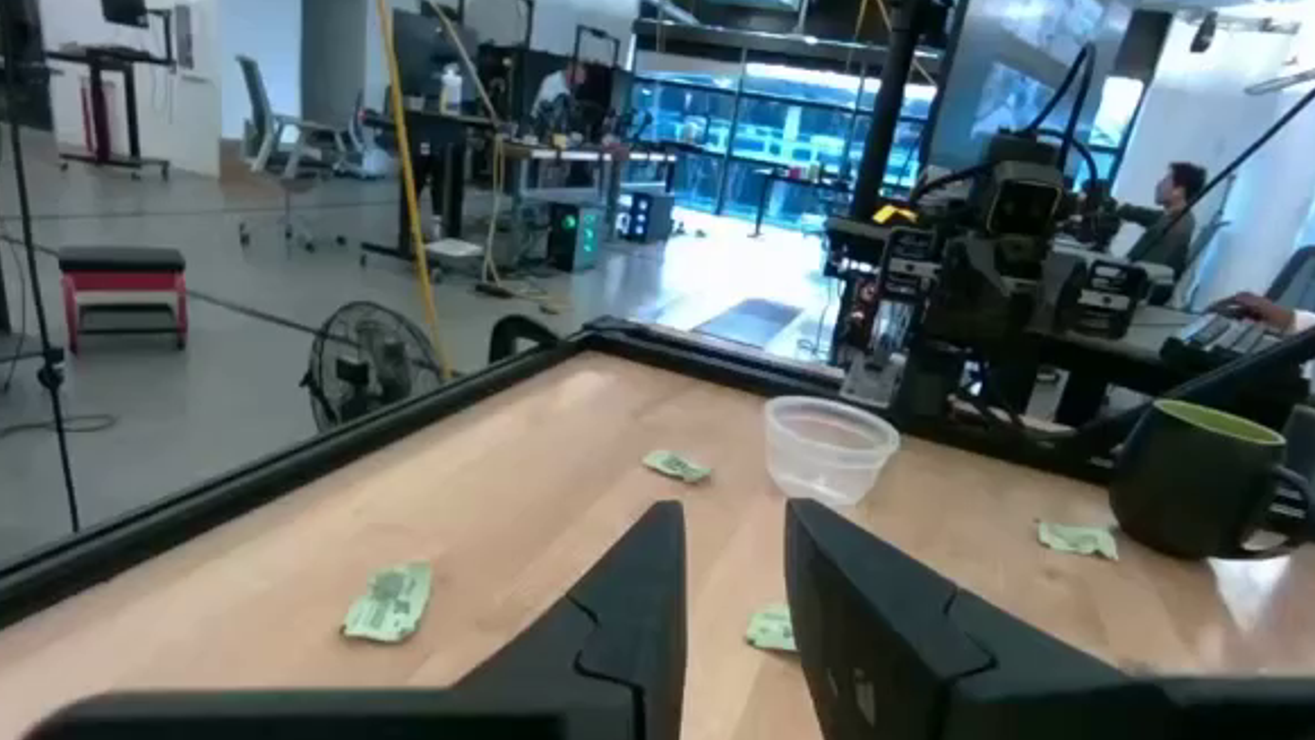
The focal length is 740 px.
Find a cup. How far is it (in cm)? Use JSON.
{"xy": [1202, 469], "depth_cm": 53.8}
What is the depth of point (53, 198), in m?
4.543
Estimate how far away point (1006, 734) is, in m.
0.050
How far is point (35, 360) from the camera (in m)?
2.667
